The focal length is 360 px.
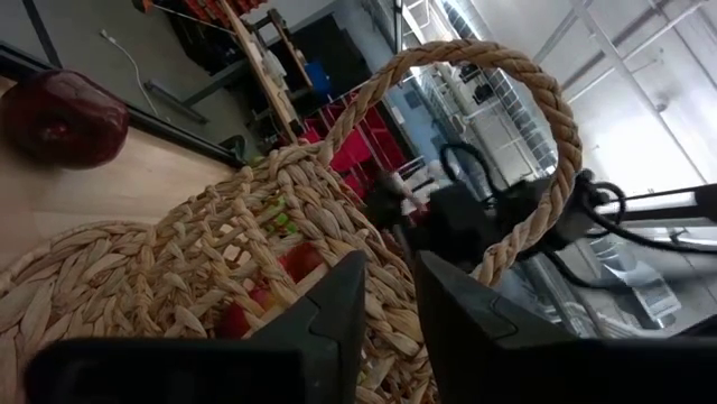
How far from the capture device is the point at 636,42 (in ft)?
7.084

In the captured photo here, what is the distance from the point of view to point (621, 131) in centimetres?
261.9

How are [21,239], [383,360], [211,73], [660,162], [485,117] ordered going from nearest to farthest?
[383,360] < [21,239] < [660,162] < [211,73] < [485,117]

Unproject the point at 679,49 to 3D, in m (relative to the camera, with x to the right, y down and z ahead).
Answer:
(1.737, -0.846, 1.963)

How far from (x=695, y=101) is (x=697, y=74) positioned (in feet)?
0.509

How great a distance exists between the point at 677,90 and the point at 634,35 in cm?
40.7

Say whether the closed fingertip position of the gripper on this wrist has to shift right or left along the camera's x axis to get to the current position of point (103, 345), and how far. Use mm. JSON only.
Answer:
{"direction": "left", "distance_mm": 35}

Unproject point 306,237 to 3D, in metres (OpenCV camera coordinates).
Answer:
(-0.027, 0.016, 0.178)

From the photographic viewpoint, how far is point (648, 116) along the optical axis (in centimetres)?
234.3

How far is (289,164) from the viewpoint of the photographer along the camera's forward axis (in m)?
0.213

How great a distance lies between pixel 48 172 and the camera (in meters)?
0.292

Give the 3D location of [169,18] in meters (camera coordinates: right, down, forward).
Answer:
(-1.627, -1.579, 3.046)

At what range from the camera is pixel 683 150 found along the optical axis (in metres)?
2.064

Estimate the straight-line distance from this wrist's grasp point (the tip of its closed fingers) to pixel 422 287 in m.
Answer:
0.015

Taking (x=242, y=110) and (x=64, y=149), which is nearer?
(x=64, y=149)

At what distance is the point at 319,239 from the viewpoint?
7.00 inches

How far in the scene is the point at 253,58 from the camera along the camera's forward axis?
83.45 inches

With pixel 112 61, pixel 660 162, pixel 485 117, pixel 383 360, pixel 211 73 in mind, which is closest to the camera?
pixel 383 360

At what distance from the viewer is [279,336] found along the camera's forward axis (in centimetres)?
5.8

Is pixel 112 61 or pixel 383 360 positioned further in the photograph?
pixel 112 61

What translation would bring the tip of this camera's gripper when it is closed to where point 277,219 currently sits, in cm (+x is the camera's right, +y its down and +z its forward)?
(-5.4, -1.2, 8.1)

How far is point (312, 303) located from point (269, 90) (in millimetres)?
2202

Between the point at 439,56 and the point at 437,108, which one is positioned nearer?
the point at 439,56

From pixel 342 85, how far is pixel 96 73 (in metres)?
2.242

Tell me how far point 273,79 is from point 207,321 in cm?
236.9

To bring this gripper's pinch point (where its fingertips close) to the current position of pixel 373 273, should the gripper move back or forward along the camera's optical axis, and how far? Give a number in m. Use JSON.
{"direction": "forward", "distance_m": 0.065}

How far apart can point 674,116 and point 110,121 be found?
2838mm
